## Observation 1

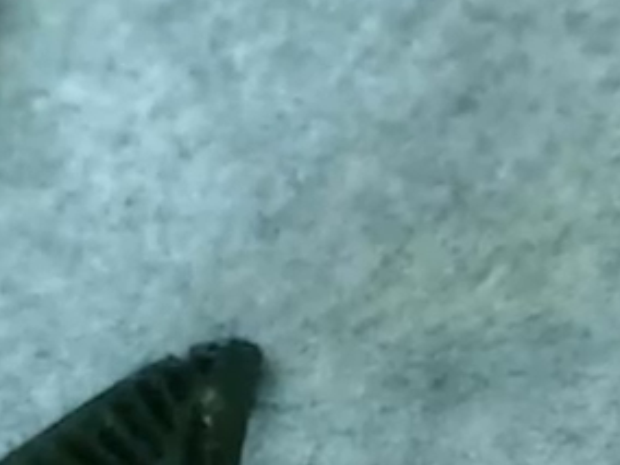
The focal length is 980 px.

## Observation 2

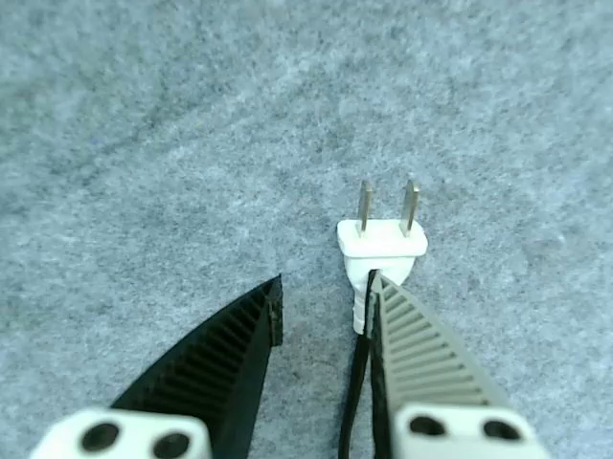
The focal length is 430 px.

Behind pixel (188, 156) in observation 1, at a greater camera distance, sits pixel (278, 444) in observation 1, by 2.9 centimetres.
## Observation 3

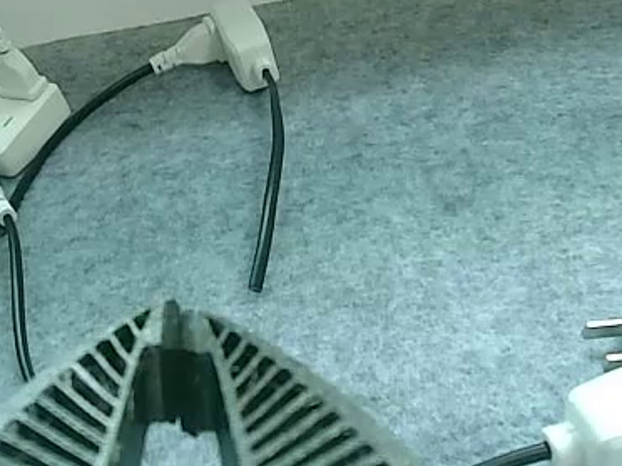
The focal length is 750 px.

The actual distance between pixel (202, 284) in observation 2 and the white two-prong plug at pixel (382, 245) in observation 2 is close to 5.4 centimetres.
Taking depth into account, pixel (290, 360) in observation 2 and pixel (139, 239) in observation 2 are 6.4 centimetres apart.
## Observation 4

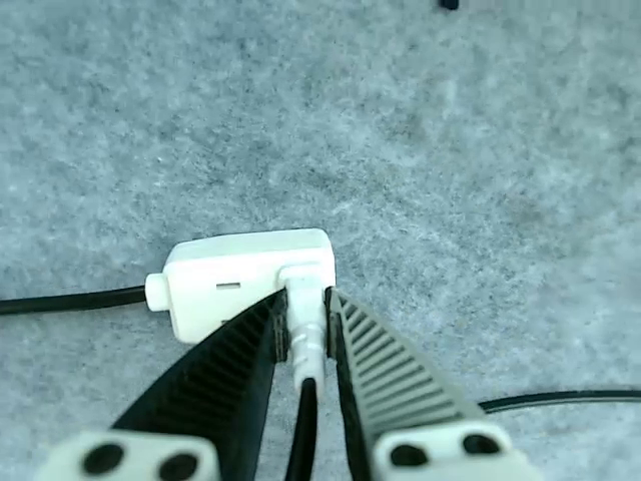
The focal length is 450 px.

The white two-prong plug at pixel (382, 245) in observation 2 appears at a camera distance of 11.9 centimetres.
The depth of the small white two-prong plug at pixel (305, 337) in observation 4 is 11.8 centimetres.
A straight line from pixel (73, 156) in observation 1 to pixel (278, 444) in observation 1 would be 4.9 centimetres long.
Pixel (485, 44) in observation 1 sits 9.0 centimetres from the camera.
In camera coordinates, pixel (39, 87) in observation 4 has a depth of 16.3 centimetres.
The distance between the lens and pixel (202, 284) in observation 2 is 12.8 centimetres.
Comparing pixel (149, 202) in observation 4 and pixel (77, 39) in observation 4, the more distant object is pixel (149, 202) in observation 4.
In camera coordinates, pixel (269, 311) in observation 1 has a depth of 10.5 centimetres.
